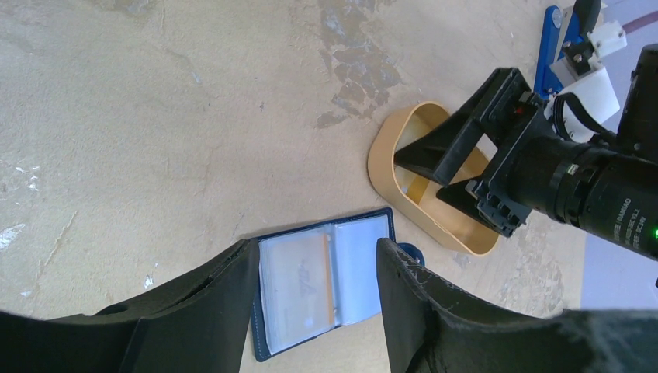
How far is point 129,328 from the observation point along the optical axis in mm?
53

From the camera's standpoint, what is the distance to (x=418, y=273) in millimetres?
101

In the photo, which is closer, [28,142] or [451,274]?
[28,142]

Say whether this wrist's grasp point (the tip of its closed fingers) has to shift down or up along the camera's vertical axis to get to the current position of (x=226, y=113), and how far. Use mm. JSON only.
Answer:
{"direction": "up", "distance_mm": 84}

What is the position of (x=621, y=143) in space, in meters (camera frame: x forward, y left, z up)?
(0.187, -0.163, 0.026)

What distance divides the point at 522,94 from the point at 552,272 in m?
0.406

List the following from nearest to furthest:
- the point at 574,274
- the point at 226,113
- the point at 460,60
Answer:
the point at 226,113 < the point at 460,60 < the point at 574,274

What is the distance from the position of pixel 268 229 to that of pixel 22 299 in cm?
15.8

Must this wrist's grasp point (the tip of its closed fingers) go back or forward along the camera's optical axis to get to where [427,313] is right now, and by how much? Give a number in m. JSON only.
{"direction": "back", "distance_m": 0.076}

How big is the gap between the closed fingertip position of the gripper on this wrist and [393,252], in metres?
0.040

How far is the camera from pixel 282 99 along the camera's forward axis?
0.283m

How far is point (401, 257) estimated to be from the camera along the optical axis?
0.378 feet

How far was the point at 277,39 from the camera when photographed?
0.915 feet

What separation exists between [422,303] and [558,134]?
0.835ft

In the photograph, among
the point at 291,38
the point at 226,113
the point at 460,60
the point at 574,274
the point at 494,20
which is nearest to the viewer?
the point at 226,113

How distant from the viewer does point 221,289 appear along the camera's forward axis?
96 mm

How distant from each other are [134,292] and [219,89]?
158 mm

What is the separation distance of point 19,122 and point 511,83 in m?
0.326

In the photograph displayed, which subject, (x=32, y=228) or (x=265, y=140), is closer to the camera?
(x=32, y=228)

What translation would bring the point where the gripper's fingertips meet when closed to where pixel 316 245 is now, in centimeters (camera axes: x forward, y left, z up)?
(14.5, 0.8, -2.4)

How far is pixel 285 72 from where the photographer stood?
284 millimetres

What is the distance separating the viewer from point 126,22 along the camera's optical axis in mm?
222

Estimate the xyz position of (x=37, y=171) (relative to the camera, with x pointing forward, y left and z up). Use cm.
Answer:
(20.0, 18.0, 1.1)

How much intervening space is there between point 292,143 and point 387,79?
12.9cm

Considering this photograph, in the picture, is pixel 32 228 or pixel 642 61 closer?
pixel 642 61

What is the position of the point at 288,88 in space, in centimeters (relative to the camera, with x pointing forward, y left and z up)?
(28.5, 3.9, 8.7)

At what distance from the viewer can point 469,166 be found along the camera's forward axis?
387 mm
